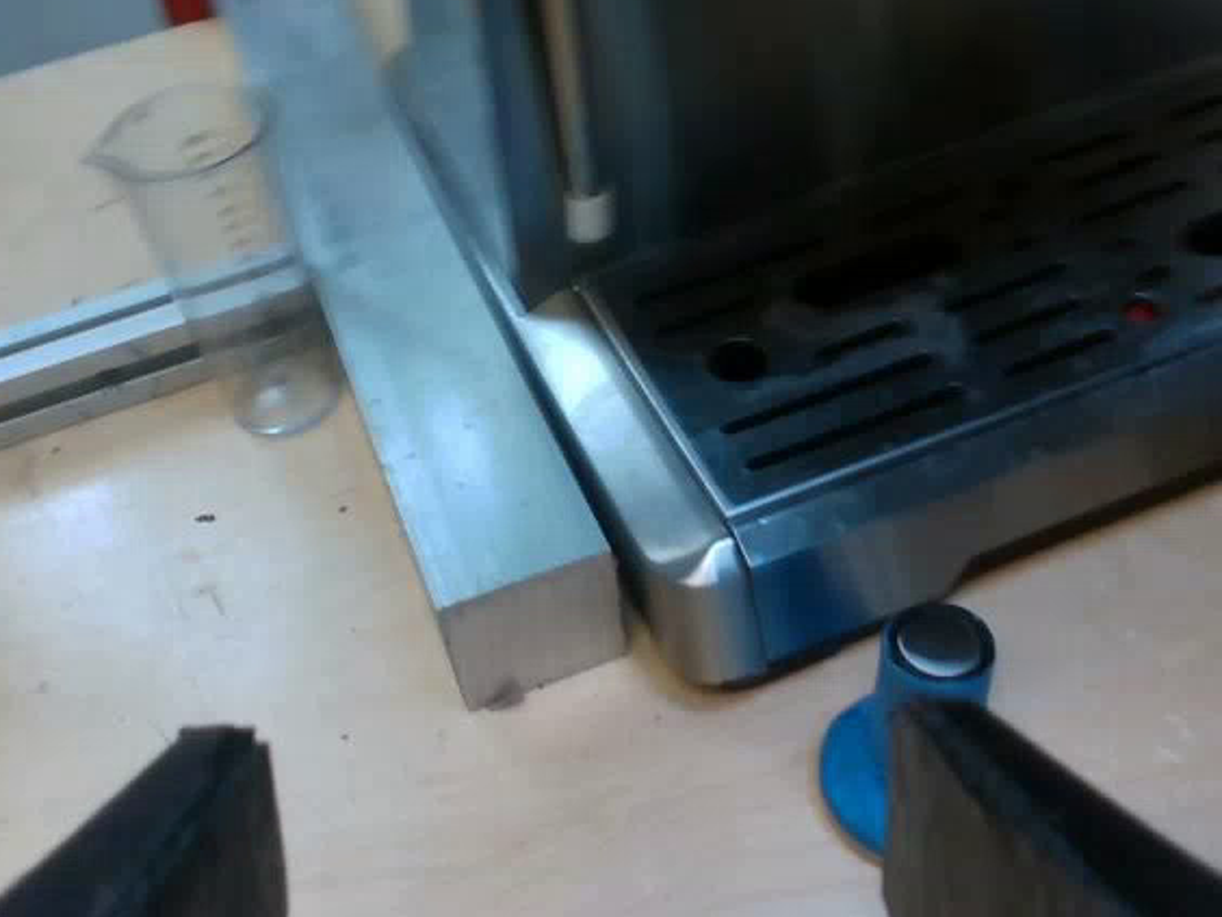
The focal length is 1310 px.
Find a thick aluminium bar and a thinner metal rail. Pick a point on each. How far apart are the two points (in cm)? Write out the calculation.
Thick aluminium bar: pixel (432, 378), depth ~ 41.3 cm
Thinner metal rail: pixel (31, 378), depth ~ 48.1 cm
Gap in the image plane ~ 15.1 cm
Depth gap = 48.1 - 41.3 = 6.8 cm
Distance = sqrt(gap in the image plane**2 + depth gap**2) = sqrt(15.1**2 + 6.8**2) = 16.6 cm
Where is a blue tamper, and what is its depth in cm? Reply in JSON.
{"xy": [854, 772], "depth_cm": 34.6}
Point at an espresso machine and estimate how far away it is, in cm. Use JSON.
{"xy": [876, 204], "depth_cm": 43.1}
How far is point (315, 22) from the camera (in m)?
0.57
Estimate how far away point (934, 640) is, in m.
0.30
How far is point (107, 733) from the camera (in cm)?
40.3
